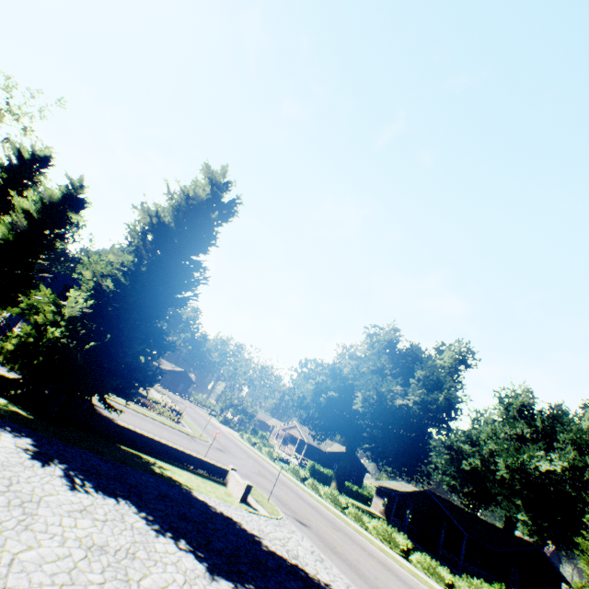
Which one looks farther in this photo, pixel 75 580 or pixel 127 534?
pixel 127 534

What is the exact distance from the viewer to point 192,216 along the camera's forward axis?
54.0ft

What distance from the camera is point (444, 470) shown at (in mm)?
52906

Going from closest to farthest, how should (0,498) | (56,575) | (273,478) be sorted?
(56,575)
(0,498)
(273,478)

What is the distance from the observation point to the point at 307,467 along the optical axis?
4731cm

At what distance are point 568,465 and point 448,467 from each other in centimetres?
1702

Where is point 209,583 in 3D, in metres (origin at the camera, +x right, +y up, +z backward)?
(-2.24, -7.60, -7.75)

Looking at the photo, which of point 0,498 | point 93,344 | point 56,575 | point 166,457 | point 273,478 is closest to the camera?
point 56,575

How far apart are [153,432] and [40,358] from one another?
37.8 ft

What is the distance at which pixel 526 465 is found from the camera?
36.9 metres

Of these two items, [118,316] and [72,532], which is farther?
[118,316]

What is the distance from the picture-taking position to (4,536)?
589cm

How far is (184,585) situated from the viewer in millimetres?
7160

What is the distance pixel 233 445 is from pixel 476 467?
38657 mm

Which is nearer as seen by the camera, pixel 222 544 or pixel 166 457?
pixel 222 544

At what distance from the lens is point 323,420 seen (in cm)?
3609

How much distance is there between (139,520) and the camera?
29.5 feet

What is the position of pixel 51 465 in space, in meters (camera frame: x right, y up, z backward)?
(-7.87, -5.52, -9.52)

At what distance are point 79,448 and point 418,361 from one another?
36833mm

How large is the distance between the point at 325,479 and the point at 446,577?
2897cm

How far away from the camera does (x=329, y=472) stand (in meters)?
47.9

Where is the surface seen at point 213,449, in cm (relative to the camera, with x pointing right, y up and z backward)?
(-747, -1438, -2731)

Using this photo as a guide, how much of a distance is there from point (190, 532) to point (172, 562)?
2297 millimetres
